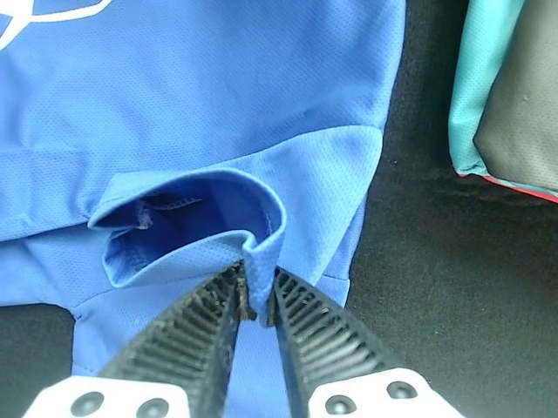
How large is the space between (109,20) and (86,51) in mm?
18

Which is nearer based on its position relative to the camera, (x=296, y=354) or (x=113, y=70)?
(x=296, y=354)

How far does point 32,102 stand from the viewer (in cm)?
18.4

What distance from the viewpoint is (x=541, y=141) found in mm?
161

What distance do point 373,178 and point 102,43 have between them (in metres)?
0.151

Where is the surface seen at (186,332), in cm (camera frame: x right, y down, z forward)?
(-2.2, 3.1, 9.6)

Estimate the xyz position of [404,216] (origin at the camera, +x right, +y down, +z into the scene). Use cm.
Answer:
(6.9, 0.7, 21.4)

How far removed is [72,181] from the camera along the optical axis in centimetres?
18.3

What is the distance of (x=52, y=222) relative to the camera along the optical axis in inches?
7.08

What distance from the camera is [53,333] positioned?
0.632ft

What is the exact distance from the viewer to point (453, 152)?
0.649 feet

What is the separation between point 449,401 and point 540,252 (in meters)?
0.094

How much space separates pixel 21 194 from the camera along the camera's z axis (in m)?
0.181

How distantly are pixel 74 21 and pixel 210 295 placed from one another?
158mm

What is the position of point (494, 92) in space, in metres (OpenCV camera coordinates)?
(0.102, -0.052, 0.185)

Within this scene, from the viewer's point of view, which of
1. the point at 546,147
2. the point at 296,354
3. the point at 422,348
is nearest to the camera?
the point at 296,354

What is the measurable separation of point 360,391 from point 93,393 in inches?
1.98

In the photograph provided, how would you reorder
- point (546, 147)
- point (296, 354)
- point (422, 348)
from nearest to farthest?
1. point (296, 354)
2. point (546, 147)
3. point (422, 348)

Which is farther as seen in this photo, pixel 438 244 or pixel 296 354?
pixel 438 244

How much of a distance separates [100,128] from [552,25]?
21.3 centimetres

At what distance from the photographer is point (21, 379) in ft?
0.646

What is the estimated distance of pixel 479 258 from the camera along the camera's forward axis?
0.215 metres
